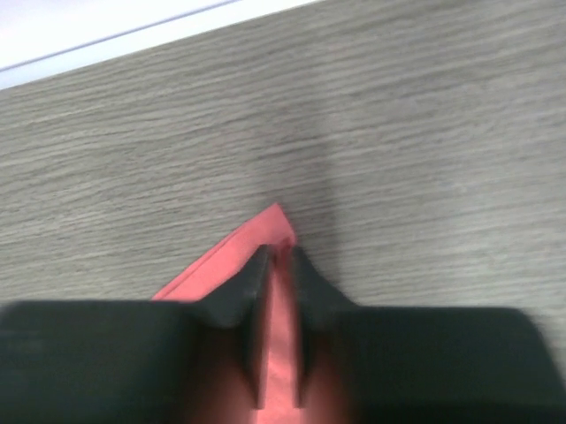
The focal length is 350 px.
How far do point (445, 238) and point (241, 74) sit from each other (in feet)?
0.360

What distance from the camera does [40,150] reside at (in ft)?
0.572

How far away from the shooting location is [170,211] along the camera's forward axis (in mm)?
162

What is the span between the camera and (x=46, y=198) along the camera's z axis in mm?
176

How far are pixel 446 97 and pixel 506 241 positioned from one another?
6.1 centimetres

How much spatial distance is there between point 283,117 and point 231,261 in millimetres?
67

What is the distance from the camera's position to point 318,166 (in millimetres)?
146

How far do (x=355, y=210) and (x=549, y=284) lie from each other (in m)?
0.079

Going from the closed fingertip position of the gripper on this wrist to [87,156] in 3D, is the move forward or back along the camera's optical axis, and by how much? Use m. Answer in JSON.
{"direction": "forward", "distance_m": 0.020}

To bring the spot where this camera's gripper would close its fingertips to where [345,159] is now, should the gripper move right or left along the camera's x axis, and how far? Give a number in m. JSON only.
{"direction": "right", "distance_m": 0.028}

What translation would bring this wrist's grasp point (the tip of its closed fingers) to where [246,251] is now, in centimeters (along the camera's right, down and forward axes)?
(-1.4, 0.0, 0.5)

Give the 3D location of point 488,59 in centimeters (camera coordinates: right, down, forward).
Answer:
(7.8, -5.8, 13.0)

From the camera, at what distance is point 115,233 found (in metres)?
0.169

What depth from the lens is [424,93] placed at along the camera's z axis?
0.446 feet

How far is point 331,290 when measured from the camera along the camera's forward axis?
3.68 inches

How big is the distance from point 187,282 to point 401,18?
0.478ft

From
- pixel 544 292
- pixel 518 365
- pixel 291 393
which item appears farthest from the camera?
pixel 291 393

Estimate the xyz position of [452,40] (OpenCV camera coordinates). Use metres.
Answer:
(0.065, -0.066, 0.133)

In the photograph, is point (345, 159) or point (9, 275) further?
point (9, 275)

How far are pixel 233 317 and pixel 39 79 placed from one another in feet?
0.571

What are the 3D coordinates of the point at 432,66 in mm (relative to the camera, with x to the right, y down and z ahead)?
(58, -57, 135)

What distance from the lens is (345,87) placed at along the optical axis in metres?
0.142

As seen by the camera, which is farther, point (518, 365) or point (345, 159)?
point (345, 159)

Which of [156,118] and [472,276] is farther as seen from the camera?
[156,118]

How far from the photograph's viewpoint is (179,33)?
0.156 m

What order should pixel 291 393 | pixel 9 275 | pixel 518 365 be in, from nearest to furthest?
pixel 518 365 → pixel 291 393 → pixel 9 275

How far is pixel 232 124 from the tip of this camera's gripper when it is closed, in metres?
0.060
